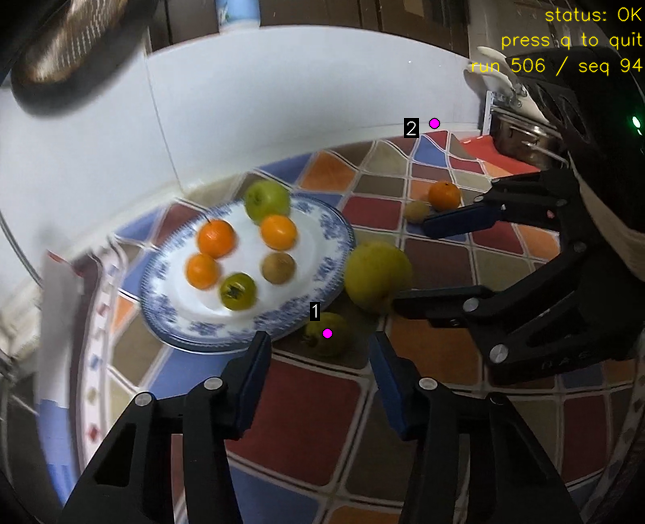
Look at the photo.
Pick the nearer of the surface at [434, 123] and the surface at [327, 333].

The surface at [327, 333]

